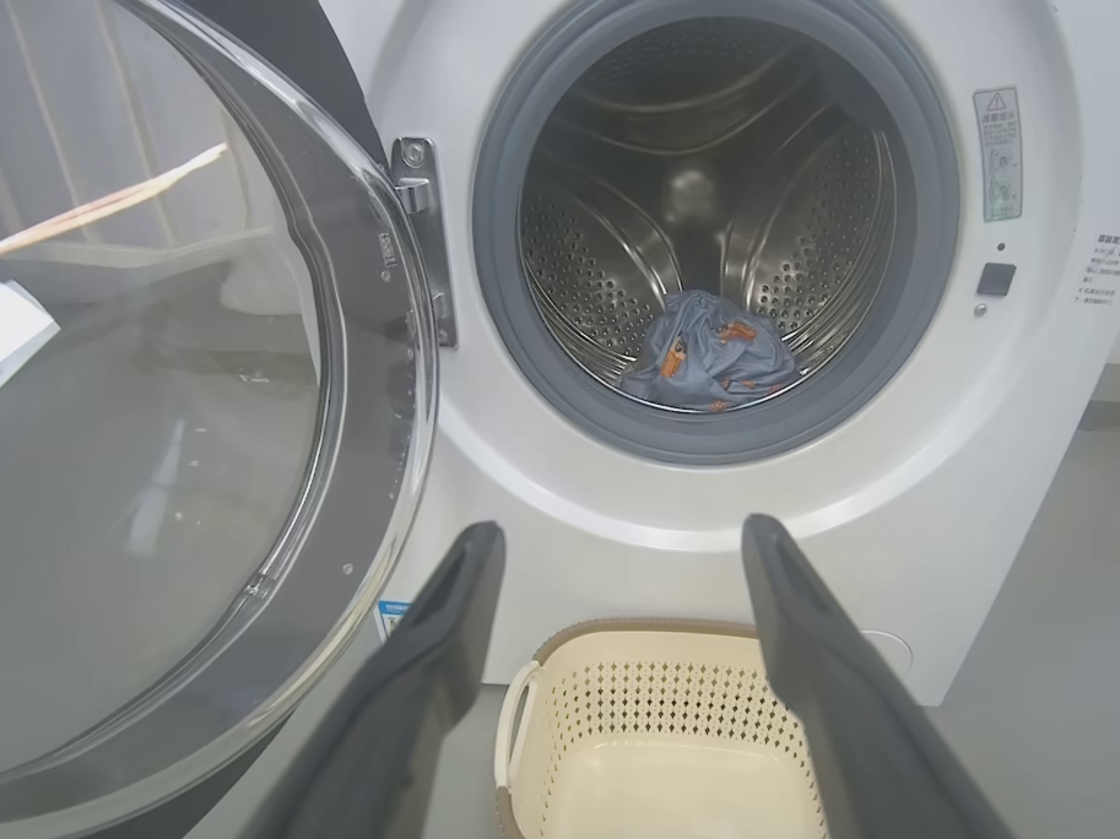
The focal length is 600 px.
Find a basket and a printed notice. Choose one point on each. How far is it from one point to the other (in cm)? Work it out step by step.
Basket: at (654, 774), depth ≈ 55.4 cm
Printed notice: at (997, 99), depth ≈ 34.5 cm
Difference in the image plane ≈ 55.3 cm
Depth difference = 55.4 - 34.5 = 20.9 cm
Straight-line distance = √(difference in the image plane² + depth difference²) = √(55.3² + 20.9²) = 59.1 cm
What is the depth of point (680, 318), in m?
0.552
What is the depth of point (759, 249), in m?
0.712
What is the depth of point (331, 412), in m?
0.320
